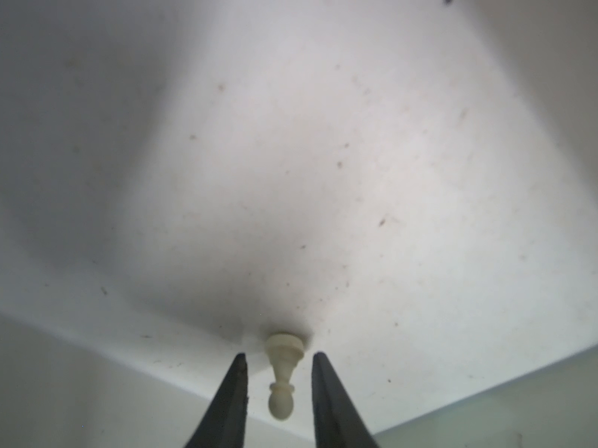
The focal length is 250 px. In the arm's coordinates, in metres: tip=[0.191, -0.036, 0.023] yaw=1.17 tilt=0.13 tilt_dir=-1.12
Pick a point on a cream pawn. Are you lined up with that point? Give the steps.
Cream pawn: pixel (280, 372)
Where the gripper would land: (276, 370)
Gap right in the image ~ 0.002 m
Gap up in the image ~ 0.000 m
Image right, in the arm's axes = (cos(yaw), sin(yaw)) = (cos(1.17), sin(1.17)) = (0.390, 0.921)
Image up, in the arm's axes = (-sin(yaw), cos(yaw)) = (-0.921, 0.390)
Move = gap right * image right + gap up * image up = 0.002 * (0.390, 0.921) + 0.000 * (-0.921, 0.390) = (0.001, 0.002) m
New position = tip + move = (0.191, -0.036) + (0.001, 0.002) = (0.192, -0.034) m
Distance to move = sqrt(0.001**2 + 0.002**2) = 0.002 m
Lined up (within 0.02 m)? 0.002 < 0.02, so yes
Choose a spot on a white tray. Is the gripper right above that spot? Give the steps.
White tray: pixel (307, 155)
Where the gripper would land: (276, 370)
Gap right in the image ~ 0.008 m
Gap up in the image ~ 0.073 m
Image right, in the arm's axes = (cos(yaw), sin(yaw)) = (cos(1.17), sin(1.17)) = (0.390, 0.921)
Image up, in the arm's axes = (-sin(yaw), cos(yaw)) = (-0.921, 0.390)
Move = gap right * image right + gap up * image up = 0.008 * (0.390, 0.921) + 0.073 * (-0.921, 0.390) = (-0.064, 0.036) m
New position = tip + move = (0.191, -0.036) + (-0.064, 0.036) = (0.127, 0.000) m
Distance to move = sqrt((-0.064)**2 + 0.036**2) = 0.073 m
Lined up (within 0.02 m)? 0.073 >= 0.02, so no
